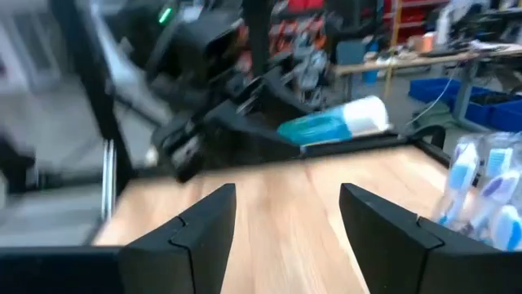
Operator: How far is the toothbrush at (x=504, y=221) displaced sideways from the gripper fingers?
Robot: right: 0.159 meters
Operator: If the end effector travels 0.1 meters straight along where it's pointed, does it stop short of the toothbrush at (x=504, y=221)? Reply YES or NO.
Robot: NO
